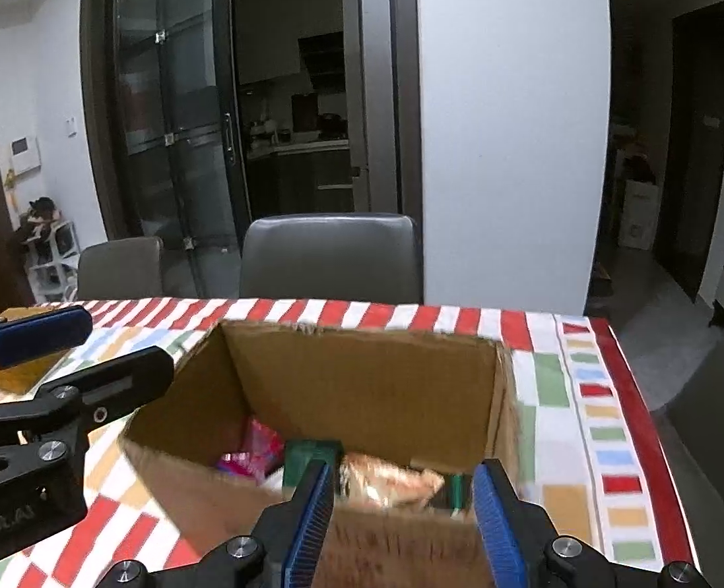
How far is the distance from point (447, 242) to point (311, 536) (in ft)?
4.365

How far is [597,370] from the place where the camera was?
0.448m

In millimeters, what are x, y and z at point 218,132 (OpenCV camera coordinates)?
(-593, -682, 1519)

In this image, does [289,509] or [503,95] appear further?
[503,95]

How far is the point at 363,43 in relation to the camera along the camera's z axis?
1324mm

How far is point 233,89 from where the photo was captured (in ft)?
4.579

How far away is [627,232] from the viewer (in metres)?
2.808

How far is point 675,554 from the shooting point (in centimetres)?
20.8

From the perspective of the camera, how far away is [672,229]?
242.2 cm

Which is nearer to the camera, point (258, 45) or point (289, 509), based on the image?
point (289, 509)

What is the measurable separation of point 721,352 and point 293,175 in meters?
3.415

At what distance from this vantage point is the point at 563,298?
1314 mm

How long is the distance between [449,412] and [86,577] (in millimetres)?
371

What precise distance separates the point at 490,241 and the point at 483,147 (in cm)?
31.8

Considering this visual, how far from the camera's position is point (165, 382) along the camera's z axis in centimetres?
12.8

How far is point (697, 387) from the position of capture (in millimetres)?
542

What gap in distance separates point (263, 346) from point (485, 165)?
109.5 centimetres

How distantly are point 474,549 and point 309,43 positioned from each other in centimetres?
373.2

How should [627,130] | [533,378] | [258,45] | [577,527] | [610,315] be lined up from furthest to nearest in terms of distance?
[258,45] > [627,130] > [610,315] > [533,378] > [577,527]

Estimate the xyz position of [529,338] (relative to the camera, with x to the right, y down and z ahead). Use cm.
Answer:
(23.0, 5.7, 52.6)

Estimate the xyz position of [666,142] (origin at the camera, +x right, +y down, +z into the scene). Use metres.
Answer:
(2.302, -1.322, 2.389)

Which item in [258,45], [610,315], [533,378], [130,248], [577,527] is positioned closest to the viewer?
[577,527]

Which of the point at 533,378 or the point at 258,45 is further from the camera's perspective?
the point at 258,45
